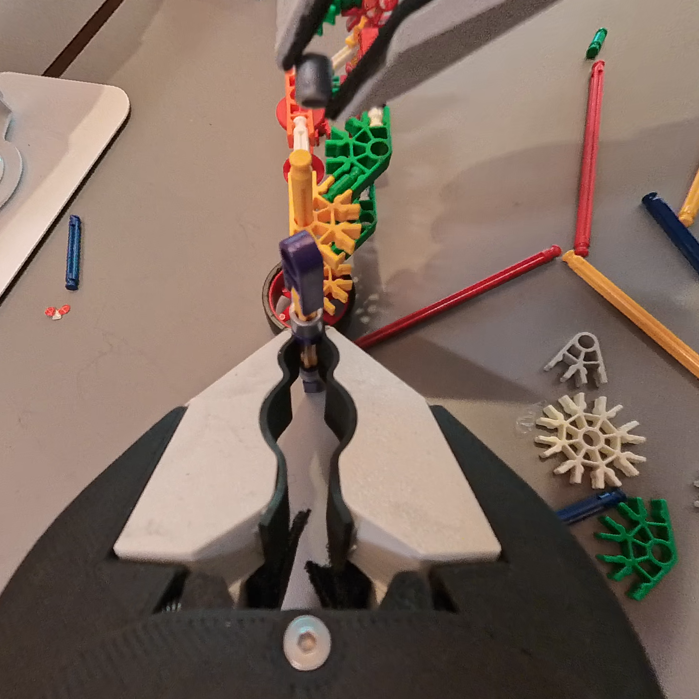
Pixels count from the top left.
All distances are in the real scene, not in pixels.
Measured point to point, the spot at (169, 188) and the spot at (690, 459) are 301 millimetres apart.
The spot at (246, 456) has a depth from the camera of 78 millimetres.
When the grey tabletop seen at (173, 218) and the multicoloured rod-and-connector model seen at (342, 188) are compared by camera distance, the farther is the grey tabletop.
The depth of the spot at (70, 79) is 304 millimetres.
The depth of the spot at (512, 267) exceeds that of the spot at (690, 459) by 35 millimetres.
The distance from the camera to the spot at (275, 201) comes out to 236 millimetres.
